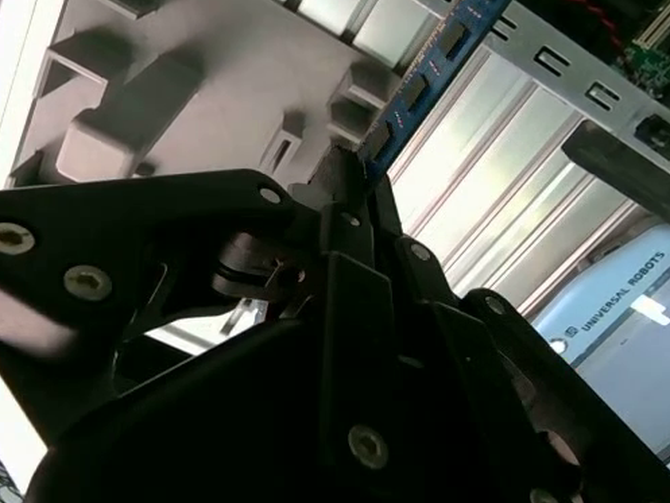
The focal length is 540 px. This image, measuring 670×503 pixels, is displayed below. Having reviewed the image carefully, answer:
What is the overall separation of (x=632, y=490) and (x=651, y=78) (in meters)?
0.313

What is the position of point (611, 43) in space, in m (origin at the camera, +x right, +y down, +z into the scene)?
(0.097, -0.073, 0.186)

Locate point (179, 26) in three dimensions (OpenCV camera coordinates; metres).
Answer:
(-0.095, -0.138, 0.316)

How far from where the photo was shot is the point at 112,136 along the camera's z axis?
0.700 feet

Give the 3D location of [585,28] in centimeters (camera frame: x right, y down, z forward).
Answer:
(8.4, -7.5, 17.8)

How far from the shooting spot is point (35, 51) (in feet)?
1.078

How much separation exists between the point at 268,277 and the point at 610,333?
1.254ft

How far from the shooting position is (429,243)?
1.341 ft

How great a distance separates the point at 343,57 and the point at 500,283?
218mm

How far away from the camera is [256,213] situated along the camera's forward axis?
108mm

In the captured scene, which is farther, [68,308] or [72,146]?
[72,146]

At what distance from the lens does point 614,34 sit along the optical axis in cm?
18.3

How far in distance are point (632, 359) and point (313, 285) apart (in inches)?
16.71

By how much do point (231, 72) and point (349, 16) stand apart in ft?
0.268

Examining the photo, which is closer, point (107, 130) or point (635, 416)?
point (107, 130)

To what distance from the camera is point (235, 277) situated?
0.111 m

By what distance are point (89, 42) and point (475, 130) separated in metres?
0.252

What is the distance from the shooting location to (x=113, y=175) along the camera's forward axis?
22.0 centimetres

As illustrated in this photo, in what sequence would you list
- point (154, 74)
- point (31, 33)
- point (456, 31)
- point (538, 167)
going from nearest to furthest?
point (456, 31) < point (154, 74) < point (31, 33) < point (538, 167)

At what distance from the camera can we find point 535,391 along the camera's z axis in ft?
0.364

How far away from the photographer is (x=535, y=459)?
8.0 centimetres

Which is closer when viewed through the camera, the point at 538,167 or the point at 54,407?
the point at 54,407

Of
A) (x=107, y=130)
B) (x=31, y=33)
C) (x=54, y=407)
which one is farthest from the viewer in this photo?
(x=31, y=33)
